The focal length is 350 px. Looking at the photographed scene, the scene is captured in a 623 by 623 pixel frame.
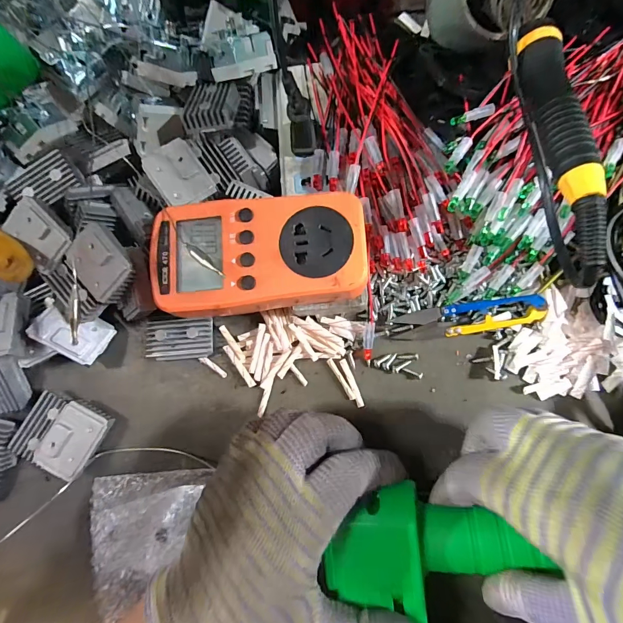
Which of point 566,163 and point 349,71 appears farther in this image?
point 349,71

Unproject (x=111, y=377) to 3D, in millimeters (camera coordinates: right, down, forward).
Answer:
(-152, 50, 268)

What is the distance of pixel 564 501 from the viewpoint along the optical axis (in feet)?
0.432

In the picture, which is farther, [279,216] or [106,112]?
[106,112]

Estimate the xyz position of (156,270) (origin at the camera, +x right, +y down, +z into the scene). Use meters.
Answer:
(-0.092, -0.024, 0.212)

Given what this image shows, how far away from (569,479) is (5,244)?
1.066 feet

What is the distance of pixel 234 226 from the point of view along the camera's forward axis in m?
0.210

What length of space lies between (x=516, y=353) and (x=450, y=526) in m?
0.123

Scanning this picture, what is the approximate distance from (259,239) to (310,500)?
14.0cm

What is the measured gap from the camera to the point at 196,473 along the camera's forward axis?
0.241 meters

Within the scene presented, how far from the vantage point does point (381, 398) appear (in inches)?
9.86

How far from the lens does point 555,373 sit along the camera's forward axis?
240 millimetres

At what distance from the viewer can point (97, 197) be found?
0.816 feet

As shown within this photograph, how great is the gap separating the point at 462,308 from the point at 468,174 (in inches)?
3.52

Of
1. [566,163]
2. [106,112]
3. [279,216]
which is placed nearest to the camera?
[566,163]

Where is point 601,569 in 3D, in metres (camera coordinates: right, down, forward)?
(0.099, 0.088, 0.120)

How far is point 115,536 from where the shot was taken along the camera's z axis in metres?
0.229

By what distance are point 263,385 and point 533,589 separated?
7.04 inches

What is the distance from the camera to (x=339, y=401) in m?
0.251

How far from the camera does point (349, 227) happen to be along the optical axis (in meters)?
0.200

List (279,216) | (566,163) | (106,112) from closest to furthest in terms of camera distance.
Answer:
(566,163), (279,216), (106,112)

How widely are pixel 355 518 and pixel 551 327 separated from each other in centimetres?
17.8

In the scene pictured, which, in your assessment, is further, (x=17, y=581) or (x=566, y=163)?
(x=17, y=581)
